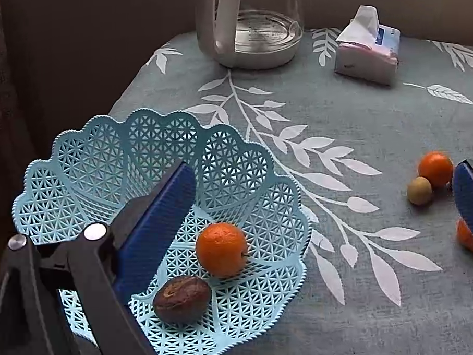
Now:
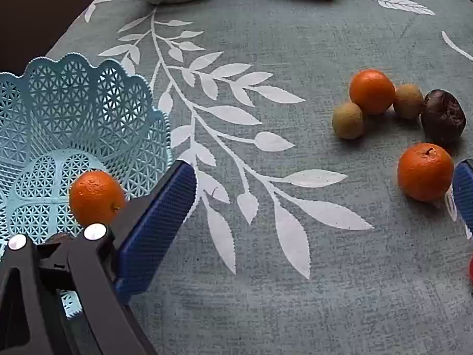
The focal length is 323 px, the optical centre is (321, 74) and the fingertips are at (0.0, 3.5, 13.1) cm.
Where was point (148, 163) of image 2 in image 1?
[268, 218]
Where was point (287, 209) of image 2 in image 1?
[379, 256]
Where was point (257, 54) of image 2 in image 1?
[338, 130]
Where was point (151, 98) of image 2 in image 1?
[273, 165]
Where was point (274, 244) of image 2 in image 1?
[372, 282]
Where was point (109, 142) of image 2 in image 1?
[216, 196]
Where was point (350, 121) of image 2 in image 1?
[422, 191]
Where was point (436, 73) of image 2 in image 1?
out of view
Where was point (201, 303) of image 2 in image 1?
[320, 329]
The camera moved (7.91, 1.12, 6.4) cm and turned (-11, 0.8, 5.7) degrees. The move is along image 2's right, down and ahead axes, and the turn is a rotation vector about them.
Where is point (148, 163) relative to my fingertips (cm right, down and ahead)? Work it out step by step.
Same point in image 1: (268, 218)
Lens distortion: too large to triangulate
Depth ≈ 18.7 cm
Right of the camera ≈ -11.5 cm
Down from the camera ≈ 5.9 cm
Offset = (right, down, depth) - fingertips = (-11.5, 5.9, 18.7) - (0.0, 3.5, 13.1) = (-11.5, 2.4, 5.6) cm
Between the fingers? no
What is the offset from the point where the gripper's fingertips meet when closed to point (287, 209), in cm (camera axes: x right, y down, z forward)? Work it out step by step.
Same point in image 1: (379, 256)
Lens distortion: too large to triangulate
Depth ≈ 19.4 cm
Right of the camera ≈ -2.2 cm
Down from the camera ≈ 8.7 cm
Offset = (right, down, depth) - fingertips = (-2.2, 8.7, 19.4) - (0.0, 3.5, 13.1) = (-2.2, 5.2, 6.3) cm
Between the fingers? no
